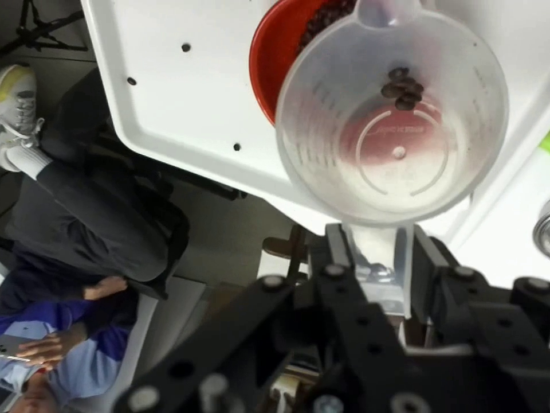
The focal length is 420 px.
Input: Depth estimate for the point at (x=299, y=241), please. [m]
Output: ~1.273 m
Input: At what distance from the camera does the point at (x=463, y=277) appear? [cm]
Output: ~12.3 cm
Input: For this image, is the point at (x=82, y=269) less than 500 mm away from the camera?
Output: No
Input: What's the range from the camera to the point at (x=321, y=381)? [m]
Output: ~0.090 m
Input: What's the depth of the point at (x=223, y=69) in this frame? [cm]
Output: ~44.8 cm
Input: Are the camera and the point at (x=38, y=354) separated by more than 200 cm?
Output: No
